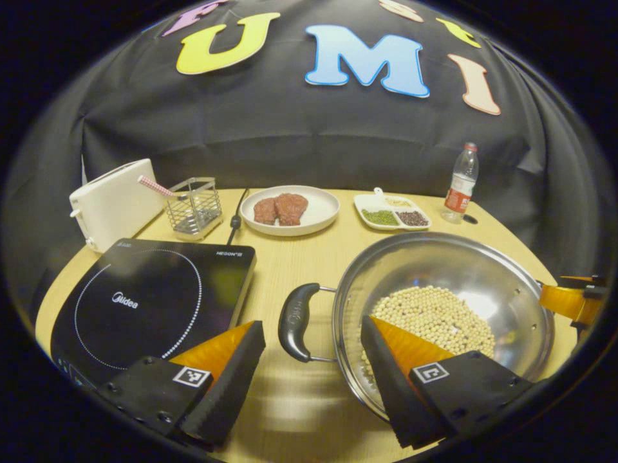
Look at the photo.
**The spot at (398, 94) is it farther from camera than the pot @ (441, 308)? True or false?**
True

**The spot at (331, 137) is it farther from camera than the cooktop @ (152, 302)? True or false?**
True

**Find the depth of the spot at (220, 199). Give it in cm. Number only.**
51.8

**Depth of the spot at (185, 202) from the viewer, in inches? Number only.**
12.2

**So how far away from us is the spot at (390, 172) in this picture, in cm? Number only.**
51.9

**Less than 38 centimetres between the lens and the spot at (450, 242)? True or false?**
True

